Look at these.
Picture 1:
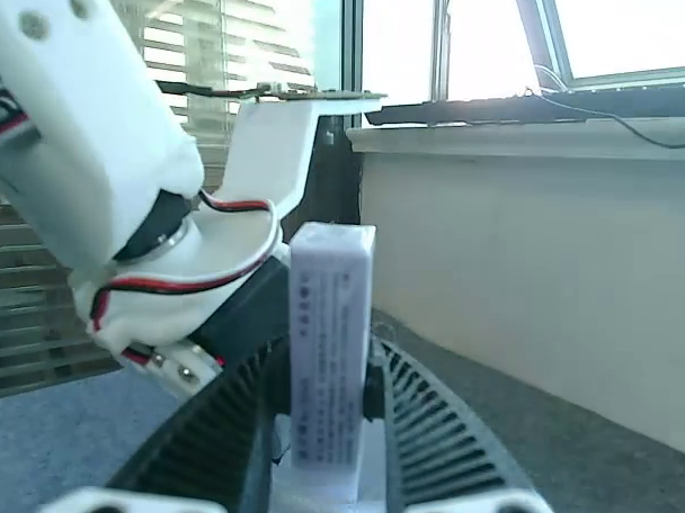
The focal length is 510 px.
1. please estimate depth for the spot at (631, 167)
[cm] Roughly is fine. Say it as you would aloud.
Forty-two centimetres.
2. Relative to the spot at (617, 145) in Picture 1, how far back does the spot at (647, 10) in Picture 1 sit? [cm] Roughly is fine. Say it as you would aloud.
Thirty-four centimetres.
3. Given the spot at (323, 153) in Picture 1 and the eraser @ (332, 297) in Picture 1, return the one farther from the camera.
The spot at (323, 153) in Picture 1.
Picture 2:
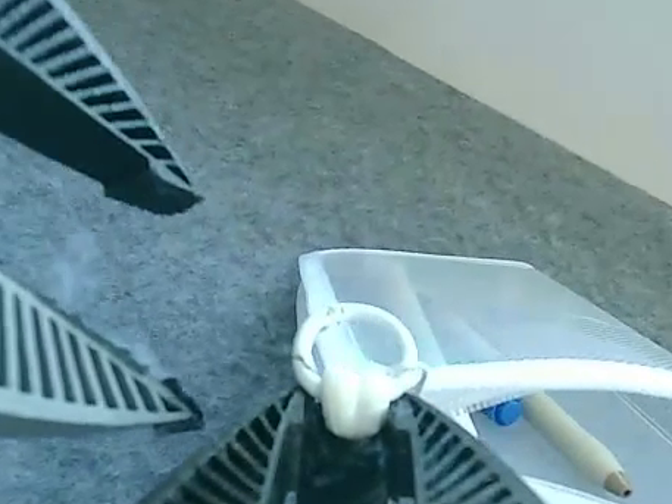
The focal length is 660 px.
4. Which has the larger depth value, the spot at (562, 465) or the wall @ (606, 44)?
The wall @ (606, 44).
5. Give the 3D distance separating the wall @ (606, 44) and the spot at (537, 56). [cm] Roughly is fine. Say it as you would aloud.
Five centimetres.
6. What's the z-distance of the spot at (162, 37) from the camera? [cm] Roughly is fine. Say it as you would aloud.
Forty-nine centimetres.
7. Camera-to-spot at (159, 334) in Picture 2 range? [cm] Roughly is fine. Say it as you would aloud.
Thirty centimetres.
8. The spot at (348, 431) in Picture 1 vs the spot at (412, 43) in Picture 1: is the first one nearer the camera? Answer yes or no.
Yes.
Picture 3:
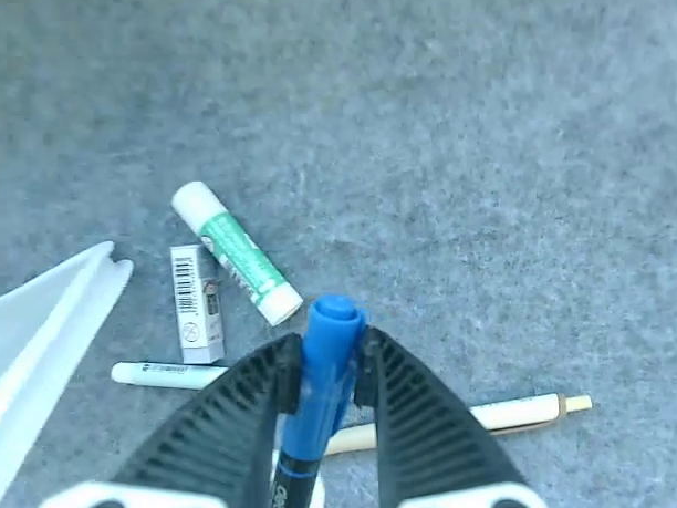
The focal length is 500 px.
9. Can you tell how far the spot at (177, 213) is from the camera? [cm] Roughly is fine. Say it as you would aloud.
Twenty-seven centimetres.
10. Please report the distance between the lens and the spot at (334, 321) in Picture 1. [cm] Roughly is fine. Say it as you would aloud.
Eleven centimetres.
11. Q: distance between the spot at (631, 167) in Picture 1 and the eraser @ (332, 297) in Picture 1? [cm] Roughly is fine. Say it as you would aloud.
Forty centimetres.
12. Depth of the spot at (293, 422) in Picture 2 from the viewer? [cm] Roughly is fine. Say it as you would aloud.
Twelve centimetres.
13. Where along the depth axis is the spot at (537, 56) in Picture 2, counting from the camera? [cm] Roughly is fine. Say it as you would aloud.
Forty-seven centimetres.
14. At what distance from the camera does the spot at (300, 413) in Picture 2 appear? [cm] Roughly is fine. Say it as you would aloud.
Twelve centimetres.
